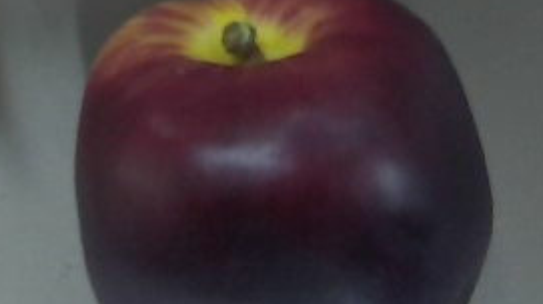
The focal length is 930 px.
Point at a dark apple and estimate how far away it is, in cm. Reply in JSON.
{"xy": [281, 181], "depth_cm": 15.4}
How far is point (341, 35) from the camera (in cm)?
17.2
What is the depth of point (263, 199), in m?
0.154
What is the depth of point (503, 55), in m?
0.189
